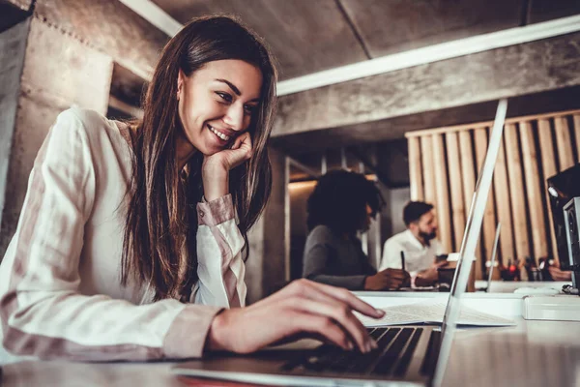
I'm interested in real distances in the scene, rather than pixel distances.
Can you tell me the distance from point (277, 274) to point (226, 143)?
389 cm

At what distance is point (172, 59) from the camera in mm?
1096

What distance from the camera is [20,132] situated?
8.14ft

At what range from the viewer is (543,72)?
3.54m

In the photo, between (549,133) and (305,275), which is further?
(549,133)

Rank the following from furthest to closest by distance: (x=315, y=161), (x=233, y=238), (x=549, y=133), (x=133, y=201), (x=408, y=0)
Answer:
1. (x=315, y=161)
2. (x=549, y=133)
3. (x=408, y=0)
4. (x=233, y=238)
5. (x=133, y=201)

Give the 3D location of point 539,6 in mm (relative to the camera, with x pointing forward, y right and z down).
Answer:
(3361, 2085, -1561)

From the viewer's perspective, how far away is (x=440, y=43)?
389 cm

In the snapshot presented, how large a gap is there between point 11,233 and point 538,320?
2645mm

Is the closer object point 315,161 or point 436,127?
point 436,127

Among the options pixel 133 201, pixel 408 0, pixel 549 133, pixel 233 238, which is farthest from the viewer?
pixel 549 133

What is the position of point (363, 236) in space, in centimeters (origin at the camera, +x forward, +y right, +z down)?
(625, 115, 67)

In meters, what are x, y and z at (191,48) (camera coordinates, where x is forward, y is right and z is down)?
(1.13, -0.28, -0.41)

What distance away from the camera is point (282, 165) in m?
5.25

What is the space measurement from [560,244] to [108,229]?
193cm

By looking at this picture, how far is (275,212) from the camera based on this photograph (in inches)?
199

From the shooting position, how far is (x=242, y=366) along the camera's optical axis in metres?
0.43

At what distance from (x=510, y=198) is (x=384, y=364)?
4444 millimetres

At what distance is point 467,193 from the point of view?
4.46m

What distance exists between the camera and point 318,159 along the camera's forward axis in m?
5.95

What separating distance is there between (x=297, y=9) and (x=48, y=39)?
1.91 metres

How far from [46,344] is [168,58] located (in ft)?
2.62

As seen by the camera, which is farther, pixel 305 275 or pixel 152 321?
pixel 305 275
